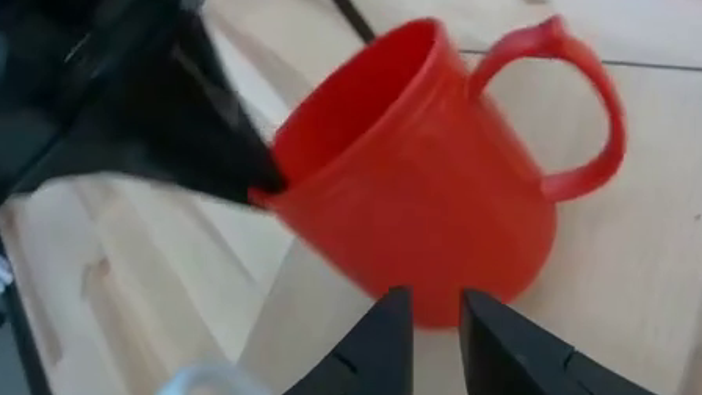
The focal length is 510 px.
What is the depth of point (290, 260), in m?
0.278
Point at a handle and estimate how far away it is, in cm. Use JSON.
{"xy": [528, 41], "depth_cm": 13.9}
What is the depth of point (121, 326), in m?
0.390
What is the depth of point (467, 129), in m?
0.153
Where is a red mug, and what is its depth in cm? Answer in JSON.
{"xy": [420, 198], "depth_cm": 15.3}
